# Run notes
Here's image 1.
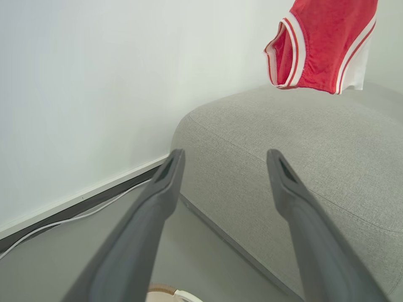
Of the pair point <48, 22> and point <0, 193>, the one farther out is point <0, 193>.
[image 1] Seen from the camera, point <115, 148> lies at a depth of five hundred fifty-nine millimetres.
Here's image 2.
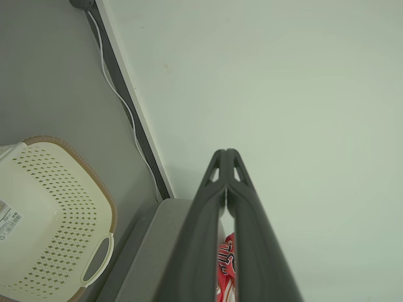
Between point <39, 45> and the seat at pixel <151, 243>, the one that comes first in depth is point <39, 45>.
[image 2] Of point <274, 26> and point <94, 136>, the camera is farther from point <94, 136>.
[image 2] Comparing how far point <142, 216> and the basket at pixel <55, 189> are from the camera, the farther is point <142, 216>.
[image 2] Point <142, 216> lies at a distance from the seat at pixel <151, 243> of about one hundred twenty-eight millimetres.
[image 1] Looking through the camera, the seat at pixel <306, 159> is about three hundred forty-one millimetres away.
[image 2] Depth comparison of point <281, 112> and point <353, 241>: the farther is point <353, 241>.
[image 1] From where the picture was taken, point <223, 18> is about five hundred seventy-four millimetres away.
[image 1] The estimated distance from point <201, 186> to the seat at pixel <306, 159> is two hundred twenty-seven millimetres.
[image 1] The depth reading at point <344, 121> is four hundred twenty-seven millimetres.
